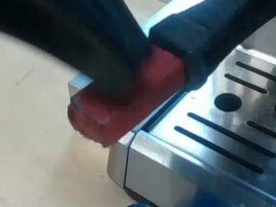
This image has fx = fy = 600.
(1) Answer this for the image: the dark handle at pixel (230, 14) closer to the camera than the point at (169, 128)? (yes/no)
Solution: yes
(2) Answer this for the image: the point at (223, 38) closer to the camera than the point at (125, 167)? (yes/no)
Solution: yes
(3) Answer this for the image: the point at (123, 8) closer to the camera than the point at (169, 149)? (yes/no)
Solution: yes
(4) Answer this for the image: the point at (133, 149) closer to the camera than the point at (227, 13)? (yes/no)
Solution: no
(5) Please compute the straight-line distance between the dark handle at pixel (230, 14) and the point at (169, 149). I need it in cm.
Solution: 15.5 cm
